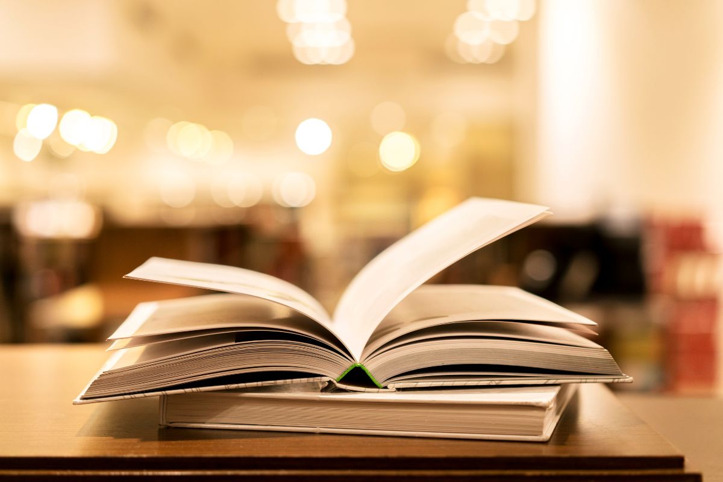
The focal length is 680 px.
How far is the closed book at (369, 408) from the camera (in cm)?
47.1
